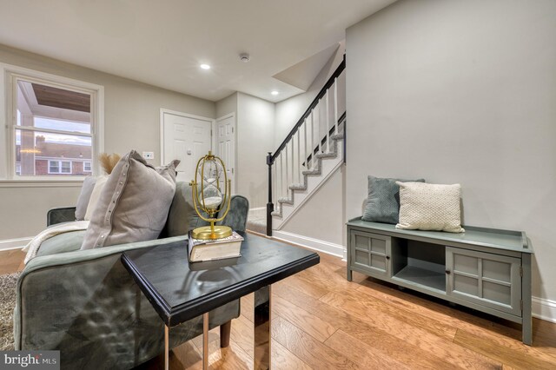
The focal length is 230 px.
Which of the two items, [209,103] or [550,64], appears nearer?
[550,64]

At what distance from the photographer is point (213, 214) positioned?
94 cm

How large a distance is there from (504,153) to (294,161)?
2.79m

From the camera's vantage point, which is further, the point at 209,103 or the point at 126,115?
the point at 209,103

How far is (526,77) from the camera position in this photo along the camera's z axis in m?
1.51

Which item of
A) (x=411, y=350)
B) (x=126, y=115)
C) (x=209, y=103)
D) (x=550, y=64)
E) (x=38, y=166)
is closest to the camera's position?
(x=411, y=350)

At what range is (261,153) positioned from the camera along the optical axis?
448 centimetres

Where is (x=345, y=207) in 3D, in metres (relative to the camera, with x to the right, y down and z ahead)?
(0.75, 0.25, 2.57)

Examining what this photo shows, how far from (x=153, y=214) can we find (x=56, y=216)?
168cm

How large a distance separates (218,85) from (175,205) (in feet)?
10.5

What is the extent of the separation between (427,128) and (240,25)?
6.73 feet

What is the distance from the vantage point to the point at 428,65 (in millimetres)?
1892

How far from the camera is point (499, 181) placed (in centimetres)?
160

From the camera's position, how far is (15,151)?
284 centimetres

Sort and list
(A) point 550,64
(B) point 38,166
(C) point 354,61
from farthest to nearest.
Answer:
1. (B) point 38,166
2. (C) point 354,61
3. (A) point 550,64

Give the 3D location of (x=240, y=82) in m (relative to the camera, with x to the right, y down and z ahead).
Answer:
(-0.61, -1.65, 3.73)

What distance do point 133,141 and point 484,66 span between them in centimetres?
426

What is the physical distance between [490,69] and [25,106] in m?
4.92

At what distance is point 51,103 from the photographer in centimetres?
313

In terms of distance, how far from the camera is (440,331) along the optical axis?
134cm

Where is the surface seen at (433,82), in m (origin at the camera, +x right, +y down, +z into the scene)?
(1.26, -0.83, 1.87)

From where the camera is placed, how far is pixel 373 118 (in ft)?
7.22

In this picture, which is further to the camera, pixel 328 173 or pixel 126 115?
pixel 126 115
